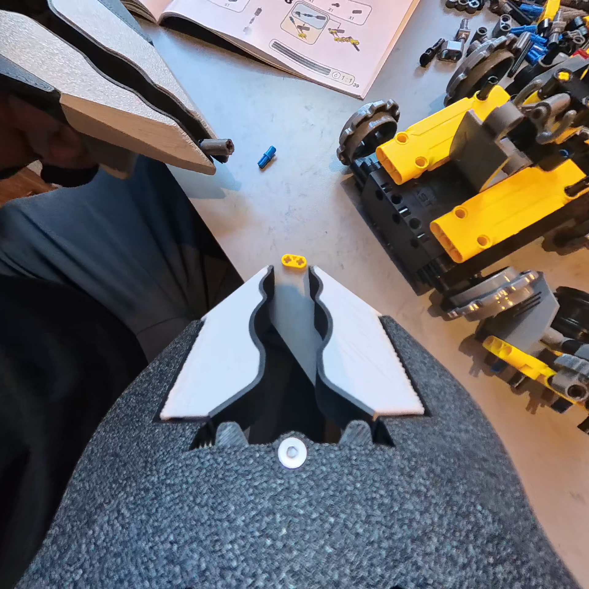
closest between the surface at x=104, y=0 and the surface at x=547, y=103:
surface at x=547, y=103
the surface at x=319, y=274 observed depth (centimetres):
12.7
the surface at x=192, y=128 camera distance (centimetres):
13.3
